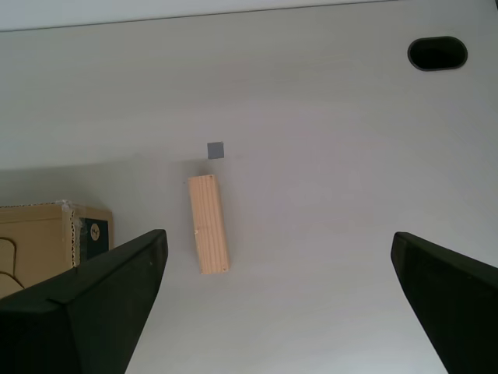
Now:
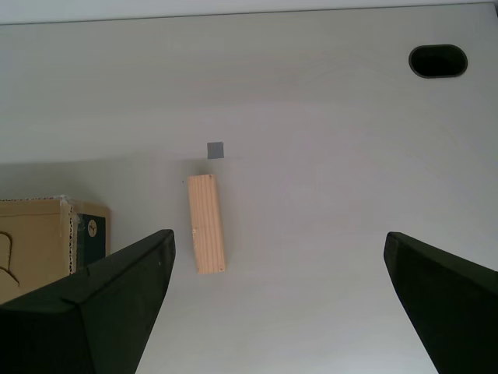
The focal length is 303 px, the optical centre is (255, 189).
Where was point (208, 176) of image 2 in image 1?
[209, 176]
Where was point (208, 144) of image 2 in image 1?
[208, 144]
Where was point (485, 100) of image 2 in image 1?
[487, 92]
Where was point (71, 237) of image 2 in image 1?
[73, 241]
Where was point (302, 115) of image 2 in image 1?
[301, 112]
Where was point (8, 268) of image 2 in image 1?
[13, 273]
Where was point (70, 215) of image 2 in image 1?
[71, 219]
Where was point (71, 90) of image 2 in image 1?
[70, 95]
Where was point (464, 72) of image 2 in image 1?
[463, 63]
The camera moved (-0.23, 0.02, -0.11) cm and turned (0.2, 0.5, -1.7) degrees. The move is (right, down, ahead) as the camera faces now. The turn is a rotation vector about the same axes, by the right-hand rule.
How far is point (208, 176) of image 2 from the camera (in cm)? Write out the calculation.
In image 1: (209, 176)
Lens distortion: small
Without the rotation = (209, 176) rotated by (-0.2, -0.5, 1.7) degrees = (207, 176)
Parallax in x = 207 − 208 = -1 px, too small to triangulate
Depth by eye ≈ 38.7 cm
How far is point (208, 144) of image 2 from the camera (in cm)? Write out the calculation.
In image 1: (208, 144)
Lens distortion: small
Without the rotation = (208, 144) rotated by (-0.2, -0.5, 1.7) degrees = (207, 144)
Parallax in x = 207 − 208 = -1 px, too small to triangulate
Depth by eye ≈ 45.8 cm
